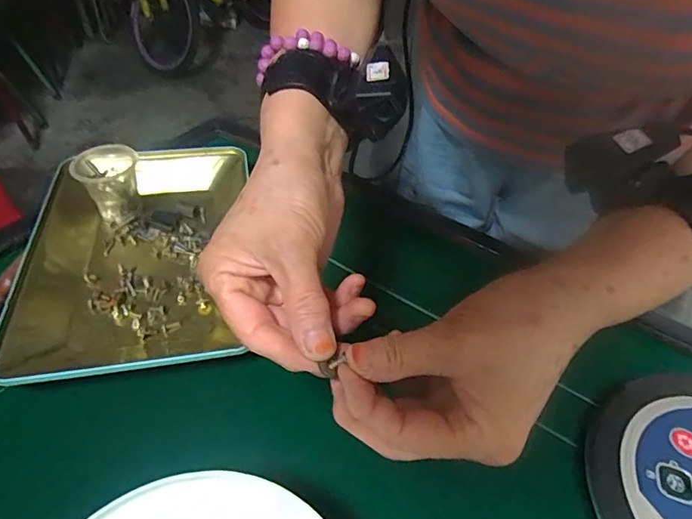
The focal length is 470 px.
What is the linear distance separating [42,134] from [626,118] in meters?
2.393

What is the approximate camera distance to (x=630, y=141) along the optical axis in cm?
27.3

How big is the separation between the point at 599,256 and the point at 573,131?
0.231 metres

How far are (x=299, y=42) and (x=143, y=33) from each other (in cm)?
243.1

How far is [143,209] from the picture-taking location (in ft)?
1.765

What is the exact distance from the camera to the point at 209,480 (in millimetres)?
285

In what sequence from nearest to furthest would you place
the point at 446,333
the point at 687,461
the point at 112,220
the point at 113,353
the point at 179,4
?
the point at 446,333 < the point at 687,461 < the point at 113,353 < the point at 112,220 < the point at 179,4

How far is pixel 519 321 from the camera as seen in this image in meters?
0.217

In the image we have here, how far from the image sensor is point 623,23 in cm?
25.1

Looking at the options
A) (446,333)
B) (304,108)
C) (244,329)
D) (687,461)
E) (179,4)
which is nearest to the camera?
(446,333)

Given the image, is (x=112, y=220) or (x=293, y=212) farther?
(x=112, y=220)

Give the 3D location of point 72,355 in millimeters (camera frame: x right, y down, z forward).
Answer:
(-235, 83, 405)

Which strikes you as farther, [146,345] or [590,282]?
[146,345]

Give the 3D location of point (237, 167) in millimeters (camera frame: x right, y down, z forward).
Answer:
(-130, -111, 565)

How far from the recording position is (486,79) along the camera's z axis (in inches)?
17.03

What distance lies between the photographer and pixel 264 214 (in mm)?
246

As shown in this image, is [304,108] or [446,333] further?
[304,108]

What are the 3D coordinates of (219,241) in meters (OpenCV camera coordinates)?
(-0.069, -0.010, 0.257)

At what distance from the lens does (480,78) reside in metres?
0.433

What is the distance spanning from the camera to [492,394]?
21.8 cm

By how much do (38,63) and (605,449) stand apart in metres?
2.737

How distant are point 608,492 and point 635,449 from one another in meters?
0.039

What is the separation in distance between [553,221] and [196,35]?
93.35 inches
